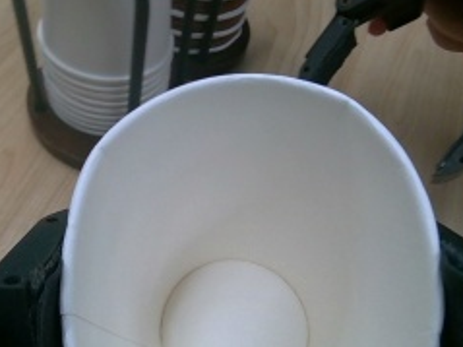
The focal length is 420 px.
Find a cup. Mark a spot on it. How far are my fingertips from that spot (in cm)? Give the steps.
Where the fingertips would meet: pixel (227, 252), depth ≈ 11.2 cm
Cup: pixel (254, 287), depth ≈ 13.2 cm
Forward = object depth − fingertip depth = 13.2 − 11.2 = 2.0 cm
Right of the fingertips ≈ 1.0 cm
Down from the fingertips ≈ 1.2 cm
Distance = √(forward² + right² + down²) = √(2.0² + 1.0² + 1.2²) = 2.5 cm
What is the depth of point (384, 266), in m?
0.090
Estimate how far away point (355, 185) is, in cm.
9.1
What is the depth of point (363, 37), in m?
0.372
